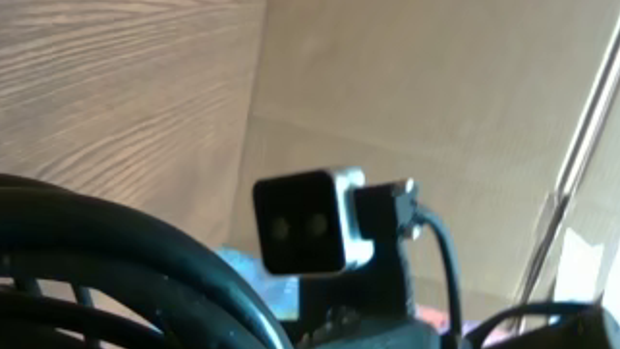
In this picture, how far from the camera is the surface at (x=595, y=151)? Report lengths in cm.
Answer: It's roughly 80.3 cm from the lens.
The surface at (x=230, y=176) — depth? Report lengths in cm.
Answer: The surface at (x=230, y=176) sits about 87.6 cm away.
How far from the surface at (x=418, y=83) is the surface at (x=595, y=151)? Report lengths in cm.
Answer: About 24.0 cm, straight-line.
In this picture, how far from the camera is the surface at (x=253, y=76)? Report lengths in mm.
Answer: Estimated at 860 mm.
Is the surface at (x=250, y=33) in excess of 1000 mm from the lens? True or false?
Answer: false
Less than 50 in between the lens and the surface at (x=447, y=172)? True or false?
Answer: true
